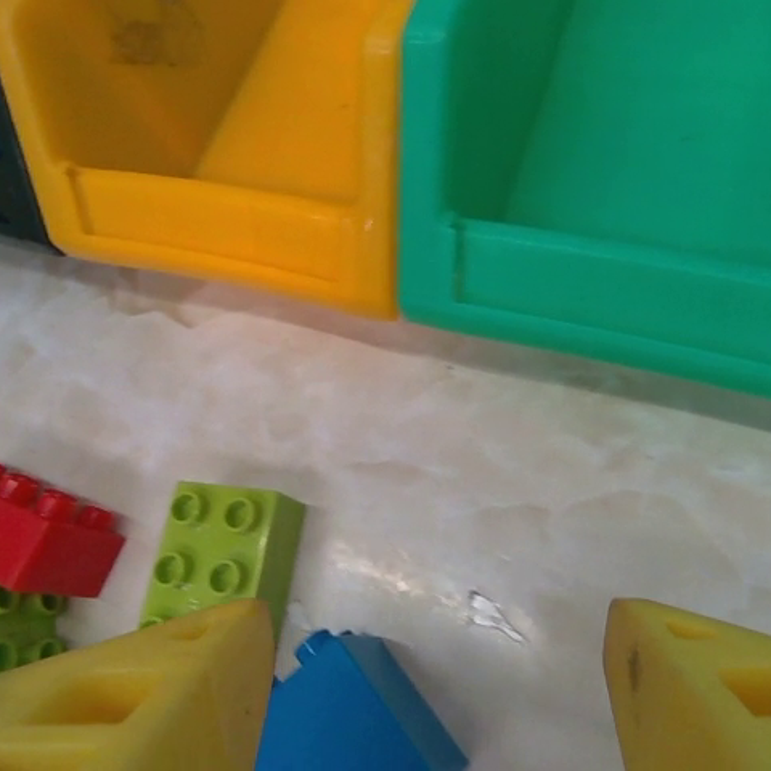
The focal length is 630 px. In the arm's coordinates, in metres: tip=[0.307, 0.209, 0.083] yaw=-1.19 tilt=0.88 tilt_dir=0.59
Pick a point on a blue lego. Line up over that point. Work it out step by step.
Blue lego: at (347, 713)
Going straight down, the gripper lands at: (507, 642)
Offset right in the picture ≈ -0.030 m
Offset up in the picture ≈ -0.014 m
Picture right, in the arm's axes = (cos(yaw), sin(yaw)) = (cos(-1.19), sin(-1.19)) = (0.372, -0.928)
Picture up, in the arm's axes = (-sin(yaw), cos(yaw)) = (0.928, 0.372)
Move = offset right * picture right + offset up * picture up = -0.030 * (0.372, -0.928) + (-0.014) * (0.928, 0.372) = (-0.024, 0.023) m
Target = tip + move = (0.307, 0.209) + (-0.024, 0.023) = (0.283, 0.232) m
Length of the move = sqrt((-0.024)^2 + 0.023^2) = 0.033 m
Lined up before the move (within 0.02 m)? 0.033 >= 0.02, so no
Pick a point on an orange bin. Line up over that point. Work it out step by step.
Orange bin: at (204, 137)
Going straight down, the gripper lands at: (507, 642)
Offset right in the picture ≈ -0.104 m
Offset up in the picture ≈ 0.177 m
Picture right, in the arm's axes = (cos(yaw), sin(yaw)) = (cos(-1.19), sin(-1.19)) = (0.372, -0.928)
Picture up, in the arm's axes = (-sin(yaw), cos(yaw)) = (0.928, 0.372)
Move = offset right * picture right + offset up * picture up = -0.104 * (0.372, -0.928) + 0.177 * (0.928, 0.372) = (0.126, 0.162) m
Target = tip + move = (0.307, 0.209) + (0.126, 0.162) = (0.433, 0.371) m
Length of the move = sqrt(0.126^2 + 0.162^2) = 0.205 m
Lined up before the move (within 0.02 m)? 0.205 >= 0.02, so no
